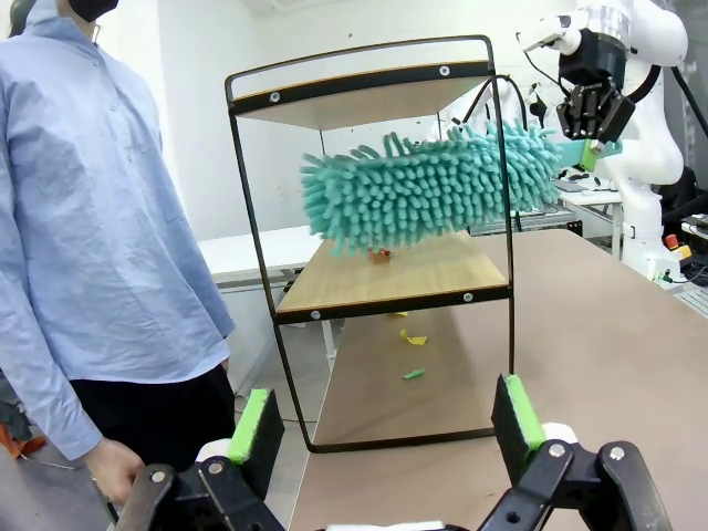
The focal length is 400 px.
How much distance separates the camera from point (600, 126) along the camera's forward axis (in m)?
0.396

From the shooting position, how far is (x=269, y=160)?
3311 mm

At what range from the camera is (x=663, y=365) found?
0.391 m

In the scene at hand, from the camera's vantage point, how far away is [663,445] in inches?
10.93

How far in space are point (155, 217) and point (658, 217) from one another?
1.113 m

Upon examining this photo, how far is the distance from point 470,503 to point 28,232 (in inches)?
21.75

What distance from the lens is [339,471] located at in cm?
35.0

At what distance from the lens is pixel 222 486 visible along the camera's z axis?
90 mm

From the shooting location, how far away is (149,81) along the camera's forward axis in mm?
1655

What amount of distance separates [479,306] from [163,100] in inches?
70.42

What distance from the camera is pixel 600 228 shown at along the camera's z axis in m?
3.544

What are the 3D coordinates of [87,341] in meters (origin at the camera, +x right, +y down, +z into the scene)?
(-0.344, 0.090, 0.432)

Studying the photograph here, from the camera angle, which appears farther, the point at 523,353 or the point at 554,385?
the point at 523,353

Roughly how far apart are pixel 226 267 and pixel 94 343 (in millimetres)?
821

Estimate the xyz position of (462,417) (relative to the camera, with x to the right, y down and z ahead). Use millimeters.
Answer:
(117, 157, 401)

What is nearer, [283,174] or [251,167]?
[251,167]

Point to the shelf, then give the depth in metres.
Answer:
(365, 83), 0.273 metres

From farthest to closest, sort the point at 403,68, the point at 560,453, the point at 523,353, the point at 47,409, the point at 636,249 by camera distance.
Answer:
the point at 636,249, the point at 523,353, the point at 47,409, the point at 403,68, the point at 560,453
